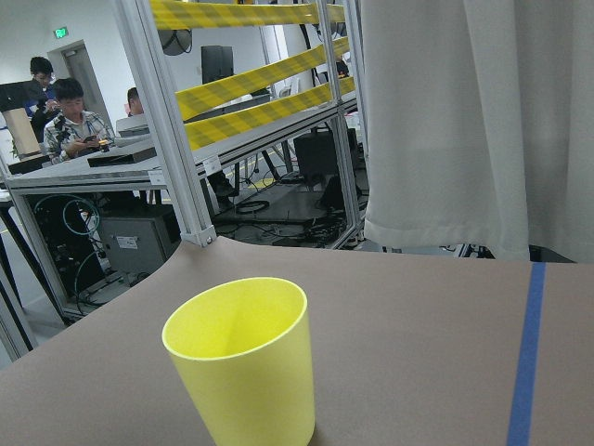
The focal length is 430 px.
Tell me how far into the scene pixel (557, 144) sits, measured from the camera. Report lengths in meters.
0.85 m
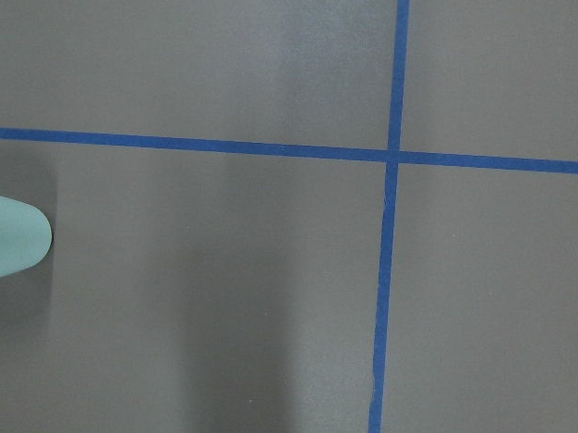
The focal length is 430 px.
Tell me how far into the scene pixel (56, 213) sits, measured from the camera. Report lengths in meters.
0.38 m
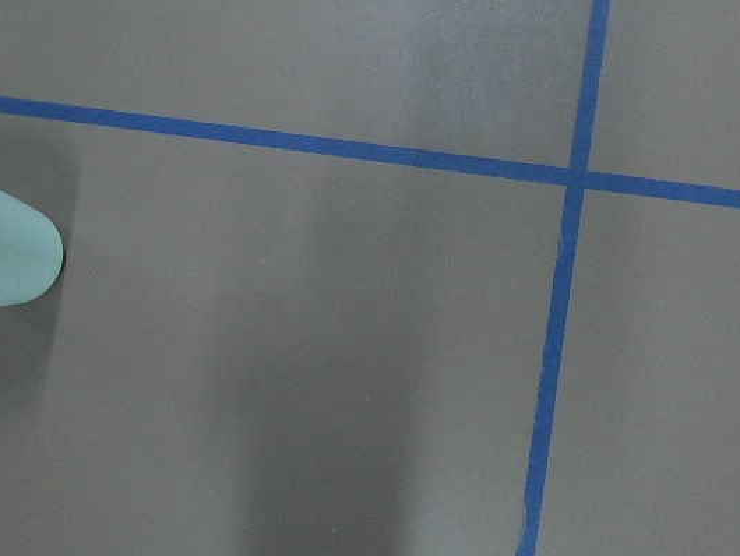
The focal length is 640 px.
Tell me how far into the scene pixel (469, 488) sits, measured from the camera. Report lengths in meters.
0.37 m
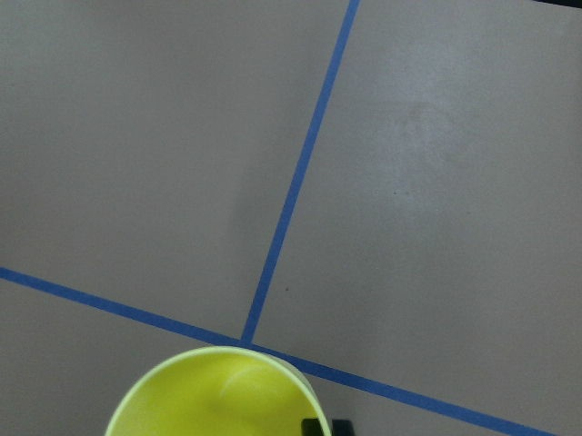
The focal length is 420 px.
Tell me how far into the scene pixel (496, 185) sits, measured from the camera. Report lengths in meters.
0.38 m
